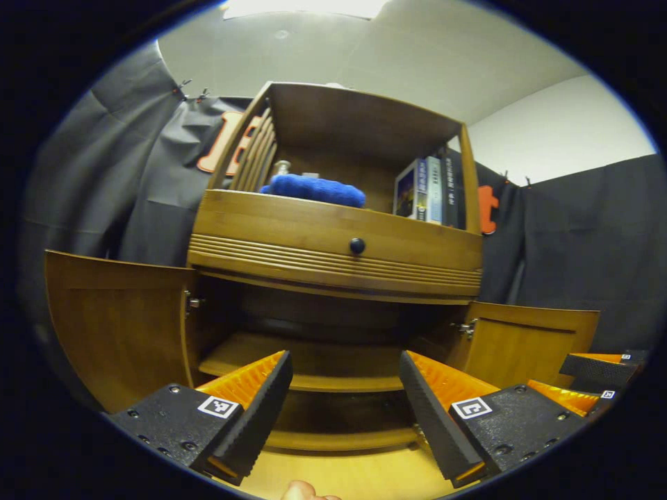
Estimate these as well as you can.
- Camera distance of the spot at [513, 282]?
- I'd say 76.2 cm.
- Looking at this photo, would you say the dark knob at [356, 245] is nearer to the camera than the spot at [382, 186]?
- yes
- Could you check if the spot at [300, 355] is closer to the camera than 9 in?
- no
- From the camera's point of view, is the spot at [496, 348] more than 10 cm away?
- yes
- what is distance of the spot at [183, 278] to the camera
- About 29.0 cm from the camera.
